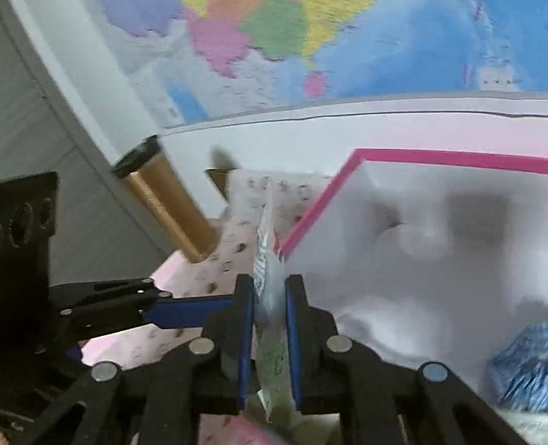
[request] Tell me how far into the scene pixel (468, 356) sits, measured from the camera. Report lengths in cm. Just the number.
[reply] 19.7
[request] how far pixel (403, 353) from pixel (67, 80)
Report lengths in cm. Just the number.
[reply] 148.4
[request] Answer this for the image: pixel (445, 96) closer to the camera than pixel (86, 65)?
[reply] yes
